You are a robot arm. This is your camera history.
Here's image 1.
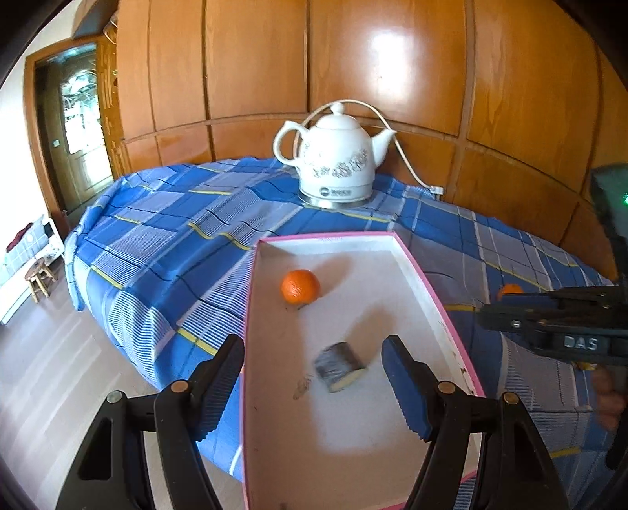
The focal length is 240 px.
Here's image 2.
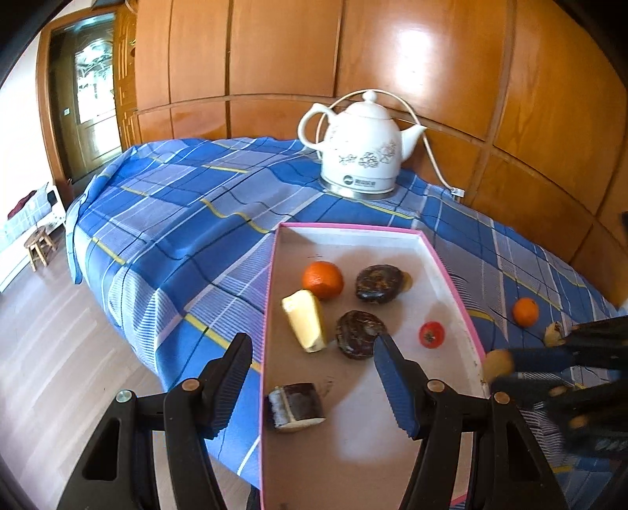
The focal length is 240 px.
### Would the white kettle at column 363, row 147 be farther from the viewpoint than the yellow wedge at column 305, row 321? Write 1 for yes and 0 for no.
1

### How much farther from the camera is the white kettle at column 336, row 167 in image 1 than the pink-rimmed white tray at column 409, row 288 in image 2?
14.3 cm.

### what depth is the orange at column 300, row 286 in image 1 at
23.5 cm.

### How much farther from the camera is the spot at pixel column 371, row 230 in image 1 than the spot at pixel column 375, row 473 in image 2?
25.1 cm.

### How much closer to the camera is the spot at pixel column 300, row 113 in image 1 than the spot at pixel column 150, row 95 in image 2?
17.3 cm.

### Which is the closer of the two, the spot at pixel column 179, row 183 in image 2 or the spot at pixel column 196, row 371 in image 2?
The spot at pixel column 196, row 371 in image 2.

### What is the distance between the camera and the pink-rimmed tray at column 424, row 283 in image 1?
24.5 cm.

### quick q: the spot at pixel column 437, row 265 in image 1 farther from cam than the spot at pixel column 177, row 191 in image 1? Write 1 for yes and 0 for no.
0

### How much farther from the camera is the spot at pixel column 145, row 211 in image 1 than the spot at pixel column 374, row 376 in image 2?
29.8 cm.

